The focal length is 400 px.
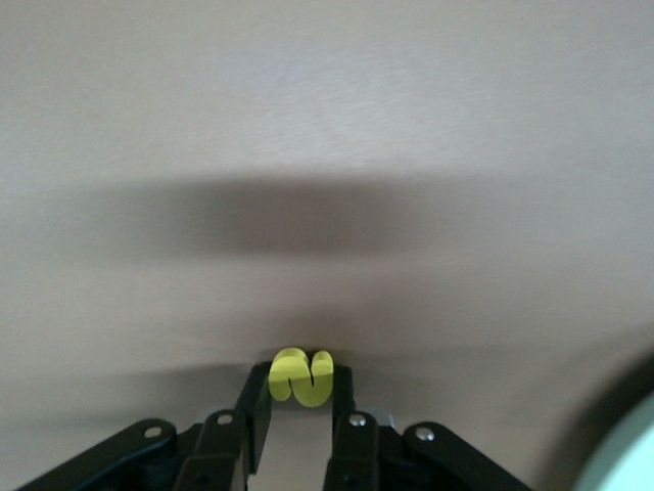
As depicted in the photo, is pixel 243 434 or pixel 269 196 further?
pixel 269 196

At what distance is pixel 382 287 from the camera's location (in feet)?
0.50

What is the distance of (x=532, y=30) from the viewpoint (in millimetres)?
136

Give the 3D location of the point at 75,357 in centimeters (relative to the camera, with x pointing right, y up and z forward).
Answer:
(-10.2, -4.4, 15.7)

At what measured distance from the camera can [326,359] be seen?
0.492ft

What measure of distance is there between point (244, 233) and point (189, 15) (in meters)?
0.08

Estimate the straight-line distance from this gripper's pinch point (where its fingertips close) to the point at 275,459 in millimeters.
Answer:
32

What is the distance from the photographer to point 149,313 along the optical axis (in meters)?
0.15

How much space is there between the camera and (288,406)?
161mm

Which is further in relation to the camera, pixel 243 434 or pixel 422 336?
pixel 422 336

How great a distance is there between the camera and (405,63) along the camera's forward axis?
0.14m

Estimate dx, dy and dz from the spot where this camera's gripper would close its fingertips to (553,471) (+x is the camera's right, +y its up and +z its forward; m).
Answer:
(0.105, -0.034, 0.001)

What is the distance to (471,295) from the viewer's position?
0.500 feet

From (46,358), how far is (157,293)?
0.06 metres

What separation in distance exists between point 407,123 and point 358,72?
2.5 centimetres

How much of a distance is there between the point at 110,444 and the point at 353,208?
10.4 cm

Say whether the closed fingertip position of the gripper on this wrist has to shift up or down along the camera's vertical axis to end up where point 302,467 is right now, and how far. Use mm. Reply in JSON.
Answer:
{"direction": "down", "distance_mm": 33}

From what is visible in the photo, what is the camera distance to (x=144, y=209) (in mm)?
147

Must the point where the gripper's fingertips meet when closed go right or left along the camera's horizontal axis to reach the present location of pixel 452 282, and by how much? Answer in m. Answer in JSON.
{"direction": "right", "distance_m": 0.058}

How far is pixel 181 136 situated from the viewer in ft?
0.47

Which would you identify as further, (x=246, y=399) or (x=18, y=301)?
(x=18, y=301)

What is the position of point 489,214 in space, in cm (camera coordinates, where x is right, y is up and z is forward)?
(6.0, 1.2, 14.7)

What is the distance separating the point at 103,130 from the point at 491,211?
14.5cm

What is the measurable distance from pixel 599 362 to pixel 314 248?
0.12 metres

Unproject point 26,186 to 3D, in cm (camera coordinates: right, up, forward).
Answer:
(-11.3, 2.2, 14.6)
